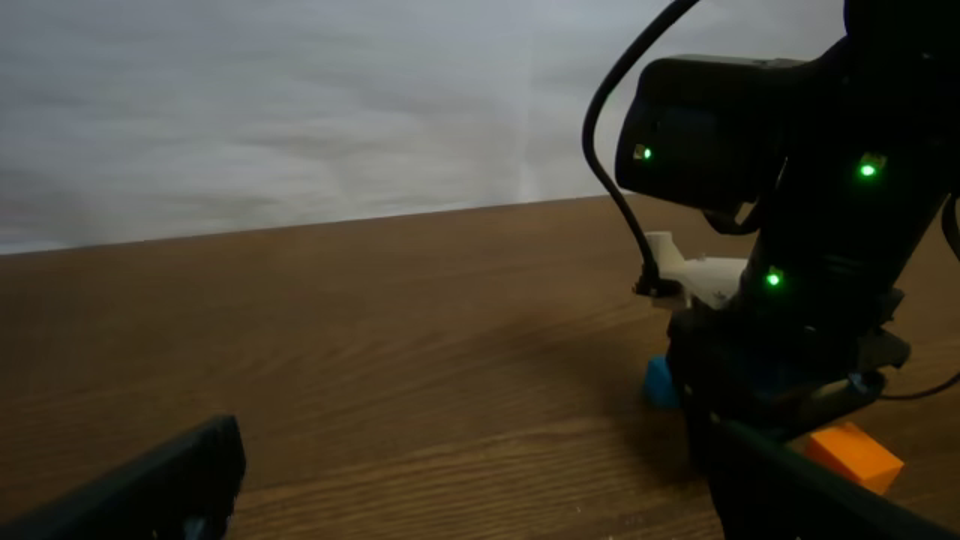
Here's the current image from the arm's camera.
From the fingertips, the distance to the orange cube at [845, 450] comes to 23.7cm.
